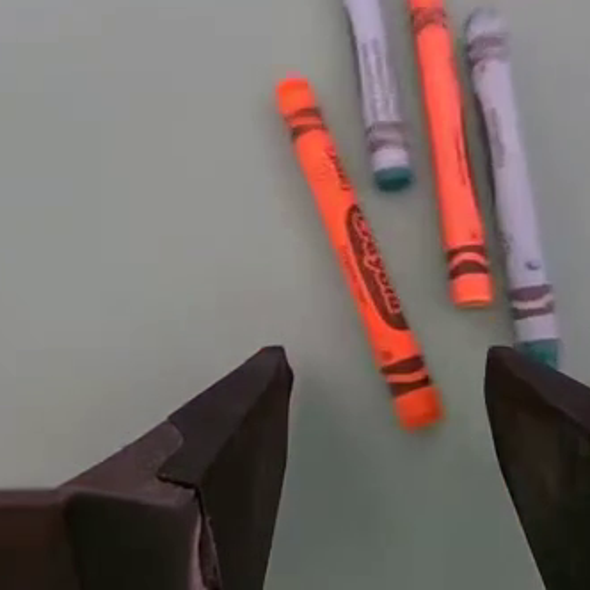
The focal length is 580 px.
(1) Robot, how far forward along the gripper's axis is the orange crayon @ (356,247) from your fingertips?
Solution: 2.0cm
